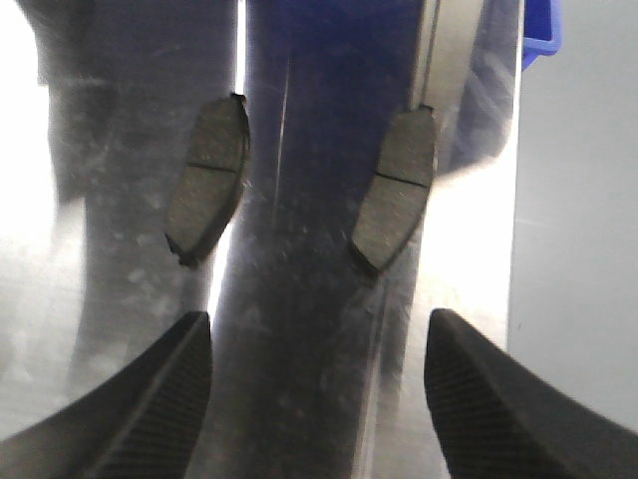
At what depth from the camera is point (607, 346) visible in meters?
0.967

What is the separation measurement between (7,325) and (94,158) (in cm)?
11.2

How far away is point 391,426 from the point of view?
25.8cm

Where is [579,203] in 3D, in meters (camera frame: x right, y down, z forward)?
(0.558, -0.044, 1.058)

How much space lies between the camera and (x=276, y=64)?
328mm

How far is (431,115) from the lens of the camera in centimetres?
29.7

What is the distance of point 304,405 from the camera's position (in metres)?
0.265

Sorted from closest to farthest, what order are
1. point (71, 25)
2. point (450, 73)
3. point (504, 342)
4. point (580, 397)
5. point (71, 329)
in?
point (504, 342)
point (71, 329)
point (450, 73)
point (71, 25)
point (580, 397)

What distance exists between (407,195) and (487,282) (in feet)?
0.216

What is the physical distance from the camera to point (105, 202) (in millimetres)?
308

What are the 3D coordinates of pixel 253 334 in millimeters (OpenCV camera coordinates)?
(-36, 63, 278)

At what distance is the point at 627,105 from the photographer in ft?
3.683

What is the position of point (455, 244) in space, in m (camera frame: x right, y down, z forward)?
(0.078, 0.012, 0.282)

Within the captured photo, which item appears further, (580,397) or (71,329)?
(580,397)

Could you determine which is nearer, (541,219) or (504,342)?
(504,342)

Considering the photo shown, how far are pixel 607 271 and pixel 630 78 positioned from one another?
47.0cm

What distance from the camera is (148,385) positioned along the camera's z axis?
0.080 meters

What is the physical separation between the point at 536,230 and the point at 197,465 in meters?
0.951

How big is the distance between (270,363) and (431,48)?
0.222 meters

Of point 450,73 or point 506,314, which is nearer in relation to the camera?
point 506,314

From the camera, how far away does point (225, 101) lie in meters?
0.312

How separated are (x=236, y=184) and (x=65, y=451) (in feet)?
0.790

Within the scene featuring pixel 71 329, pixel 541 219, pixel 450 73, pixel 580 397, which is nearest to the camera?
pixel 71 329
